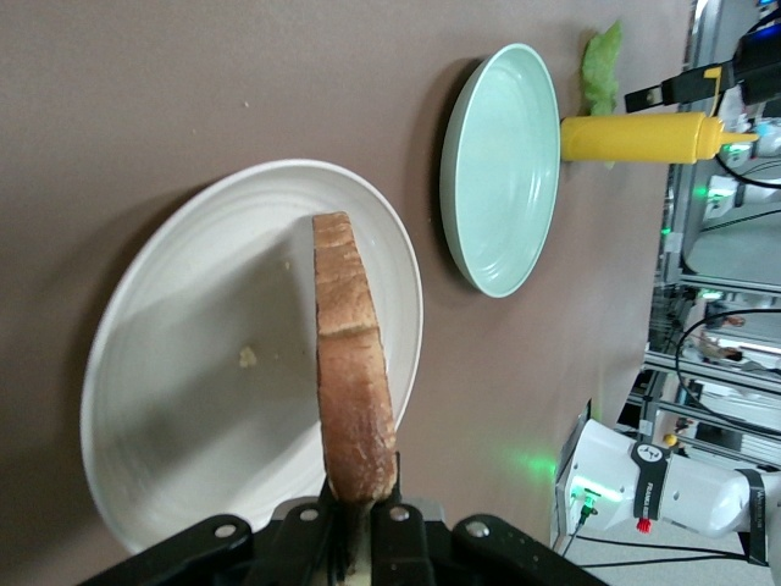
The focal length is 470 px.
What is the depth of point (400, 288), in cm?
30.0
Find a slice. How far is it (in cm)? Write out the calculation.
Position in the image: (354, 396)
Edges: (318, 361), (384, 355)
Apparent size = sqrt((384 - 318)^2 + (361 - 355)^2) = 66 px
Physical size ≈ 1.8 cm
Depth = focal length * physical size / apparent size = 470 * 1.8 / 66 = 12.8 cm
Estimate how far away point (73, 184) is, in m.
0.163
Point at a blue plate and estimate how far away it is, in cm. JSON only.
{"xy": [500, 153], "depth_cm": 40.4}
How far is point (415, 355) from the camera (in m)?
0.318
